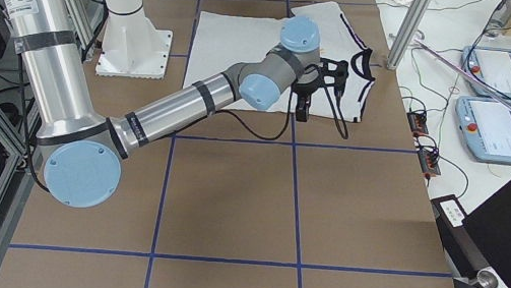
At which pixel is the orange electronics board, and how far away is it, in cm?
(419, 124), 138.0 cm
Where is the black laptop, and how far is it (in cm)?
(509, 229), 87.8 cm
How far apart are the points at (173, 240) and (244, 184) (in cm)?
27.1
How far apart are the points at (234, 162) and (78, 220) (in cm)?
49.4
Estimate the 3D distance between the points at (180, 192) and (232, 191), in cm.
15.7
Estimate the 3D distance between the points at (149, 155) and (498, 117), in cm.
129.9
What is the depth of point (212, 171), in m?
1.178
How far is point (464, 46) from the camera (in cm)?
165.3
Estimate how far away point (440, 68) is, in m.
1.599
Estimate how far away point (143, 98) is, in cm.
135.0
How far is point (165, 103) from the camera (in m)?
0.804
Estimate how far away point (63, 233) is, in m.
1.057
